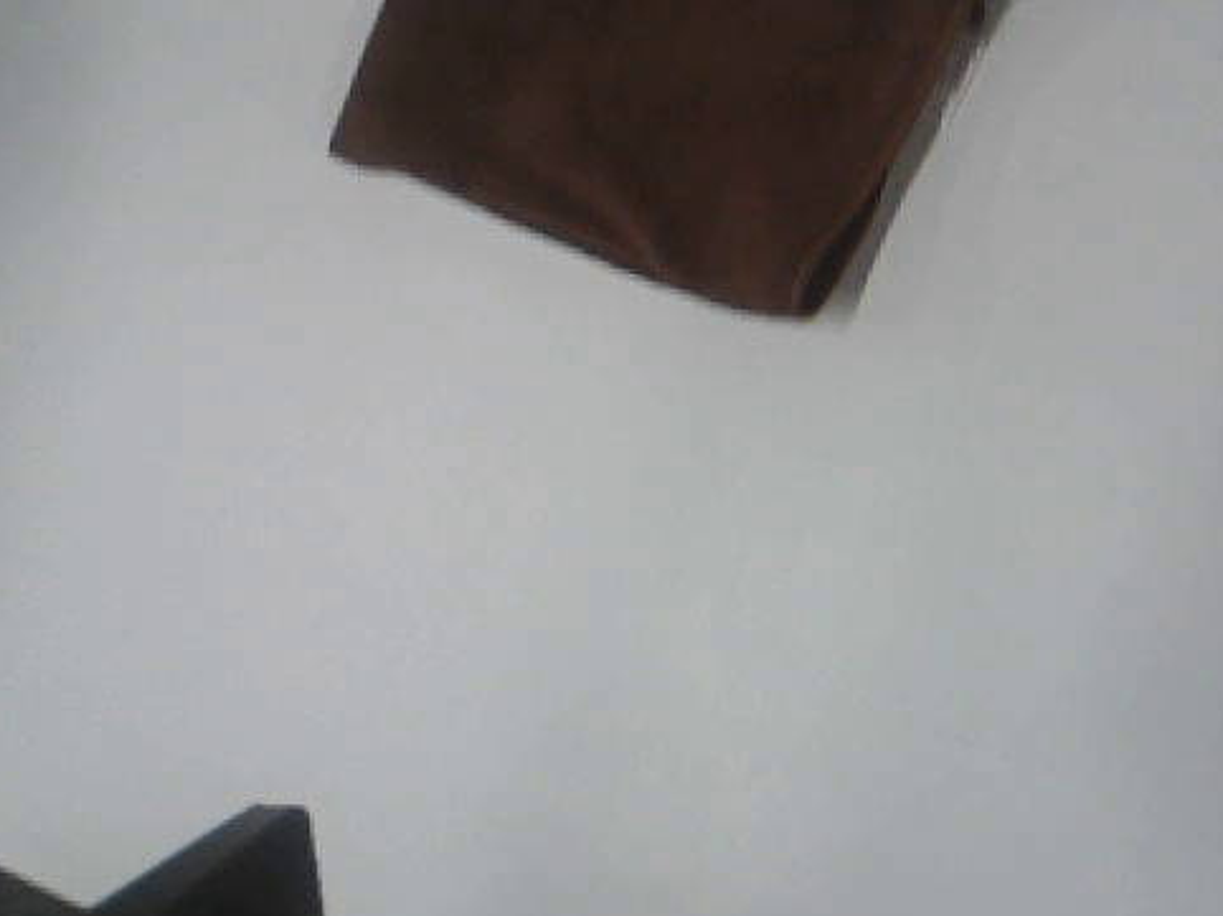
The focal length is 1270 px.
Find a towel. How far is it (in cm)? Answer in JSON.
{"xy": [650, 130], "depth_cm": 37.3}
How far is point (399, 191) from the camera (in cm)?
39.5
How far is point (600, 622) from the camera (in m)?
0.387
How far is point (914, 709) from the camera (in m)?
0.366
